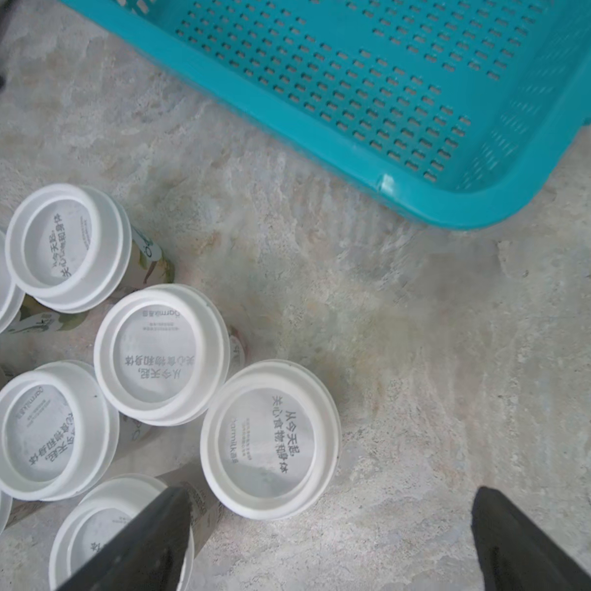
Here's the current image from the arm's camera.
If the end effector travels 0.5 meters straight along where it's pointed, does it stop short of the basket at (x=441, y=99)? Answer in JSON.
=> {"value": false}
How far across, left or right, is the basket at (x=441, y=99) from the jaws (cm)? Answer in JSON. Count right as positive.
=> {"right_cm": 7.9}
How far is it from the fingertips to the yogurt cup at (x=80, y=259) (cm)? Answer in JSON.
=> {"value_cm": 19.4}
